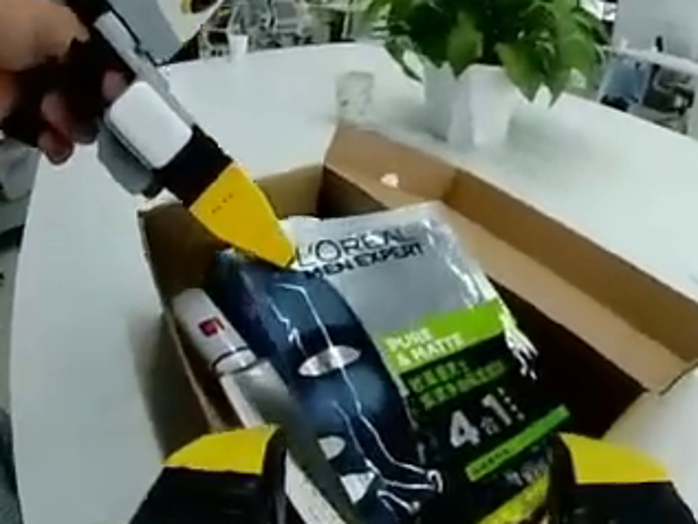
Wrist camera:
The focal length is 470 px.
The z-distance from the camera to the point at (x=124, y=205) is 20.1 in.
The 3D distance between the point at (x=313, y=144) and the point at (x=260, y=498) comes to 25.0 in.
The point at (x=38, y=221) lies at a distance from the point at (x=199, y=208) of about 17.6 in.
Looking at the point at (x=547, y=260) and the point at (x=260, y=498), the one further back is the point at (x=547, y=260).
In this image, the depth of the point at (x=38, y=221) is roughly 18.9 in.
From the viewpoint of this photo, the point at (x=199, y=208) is 6.9 in away.
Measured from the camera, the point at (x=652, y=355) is 10.4 in away.
